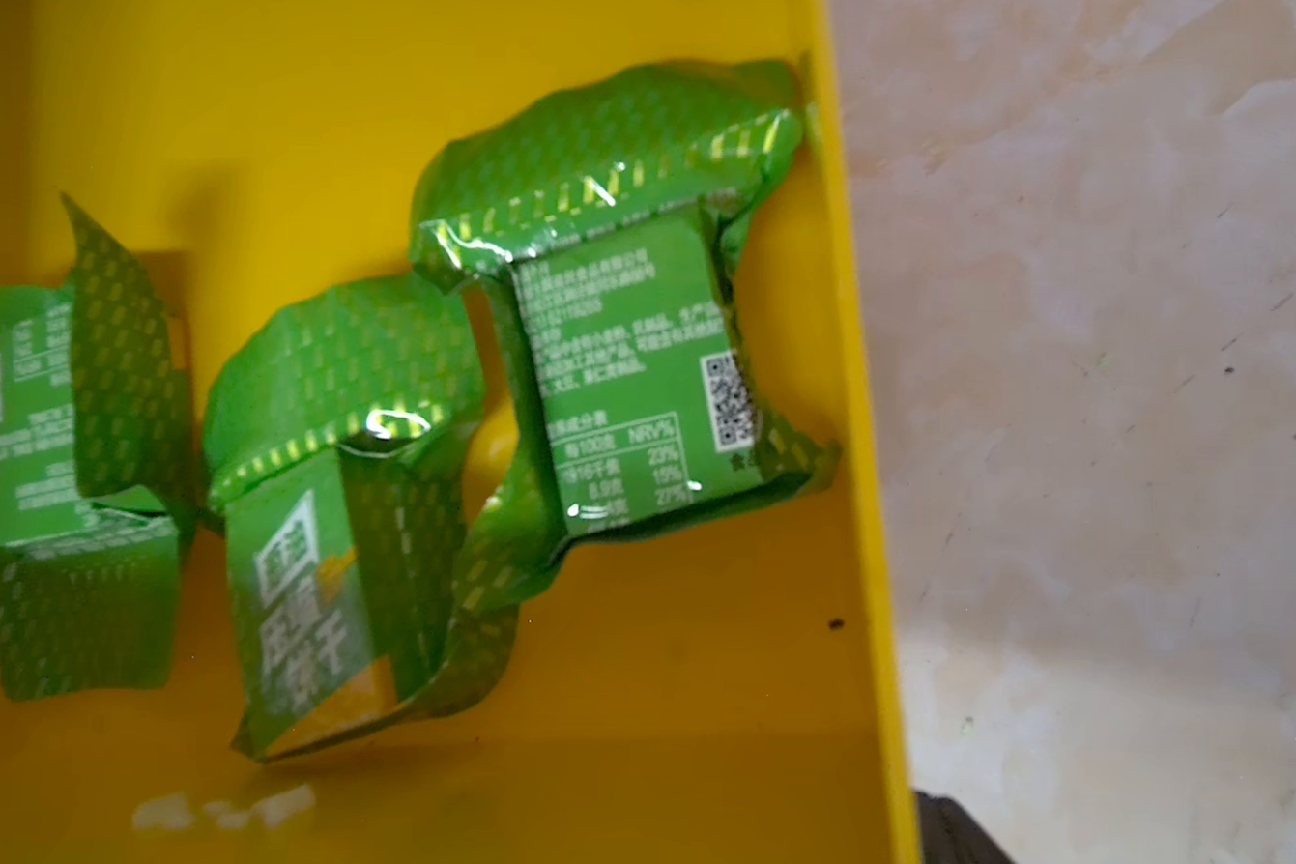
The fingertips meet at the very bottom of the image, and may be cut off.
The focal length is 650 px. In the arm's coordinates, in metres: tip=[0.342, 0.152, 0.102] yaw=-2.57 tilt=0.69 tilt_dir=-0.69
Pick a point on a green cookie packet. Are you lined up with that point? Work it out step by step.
Green cookie packet: at (590, 210)
Going straight down, the gripper lands at: (783, 727)
Gap right in the image ≈ -0.022 m
Gap up in the image ≈ 0.097 m
Image right, in the arm's axes = (cos(yaw), sin(yaw)) = (cos(-2.57), sin(-2.57)) = (-0.841, -0.541)
Image up, in the arm's axes = (-sin(yaw), cos(yaw)) = (0.541, -0.841)
Move = gap right * image right + gap up * image up = -0.022 * (-0.841, -0.541) + 0.097 * (0.541, -0.841) = (0.071, -0.070) m
New position = tip + move = (0.342, 0.152) + (0.071, -0.070) = (0.413, 0.082) m
Distance to move = sqrt(0.071^2 + (-0.070)^2) = 0.100 m
Lined up (within 0.02 m)? 0.100 >= 0.02, so no
